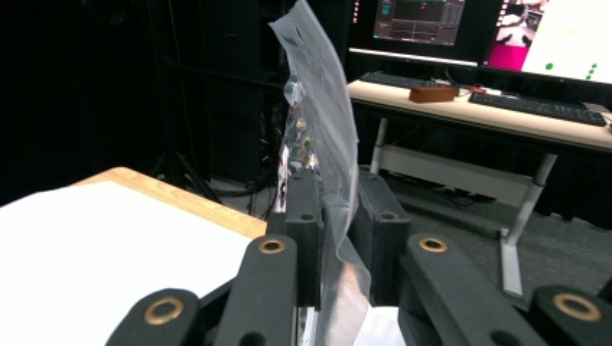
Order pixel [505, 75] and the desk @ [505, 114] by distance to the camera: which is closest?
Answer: The desk @ [505, 114]
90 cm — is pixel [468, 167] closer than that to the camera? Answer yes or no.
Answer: No
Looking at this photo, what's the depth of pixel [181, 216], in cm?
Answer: 58.1 cm
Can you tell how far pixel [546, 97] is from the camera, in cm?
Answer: 137.2 cm
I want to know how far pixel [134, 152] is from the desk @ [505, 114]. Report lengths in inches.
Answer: 64.2 in
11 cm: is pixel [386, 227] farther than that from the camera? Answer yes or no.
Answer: No
